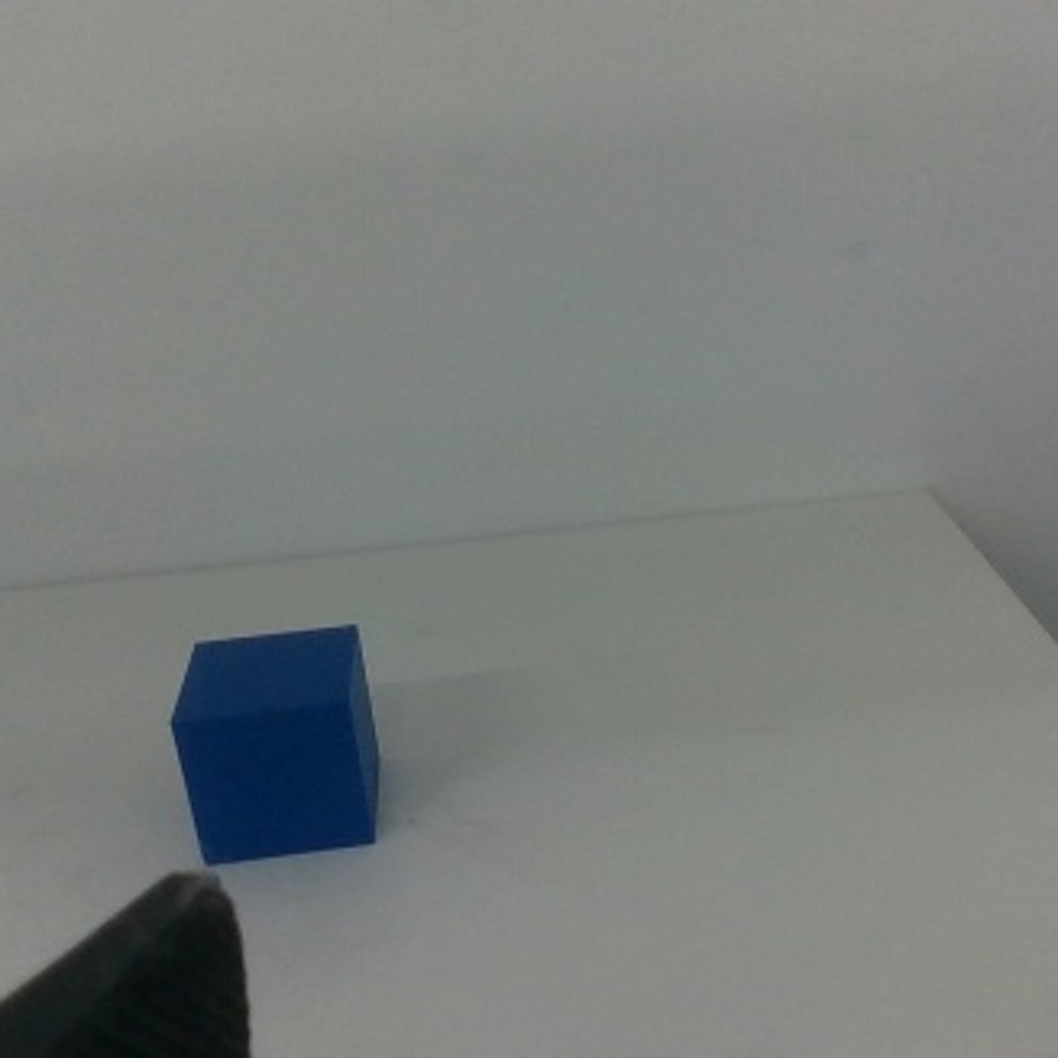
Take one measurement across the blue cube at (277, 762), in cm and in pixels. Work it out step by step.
Actual size ≈ 7.0 cm
Edges: (261, 634), (289, 852)
Size in the image = √((289 − 261)² + (852 − 634)²) = 220 px
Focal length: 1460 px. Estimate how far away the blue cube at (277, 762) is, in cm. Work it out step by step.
Depth = focal length × actual size / size in the image = 1460 × 7.0 / 220 = 46.5 cm
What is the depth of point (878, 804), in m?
0.454
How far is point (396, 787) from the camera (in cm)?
48.2
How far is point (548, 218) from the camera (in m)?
0.611
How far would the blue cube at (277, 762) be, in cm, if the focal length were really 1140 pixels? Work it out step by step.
Depth = focal length × actual size / size in the image = 1140 × 7.0 / 220 = 36.3 cm
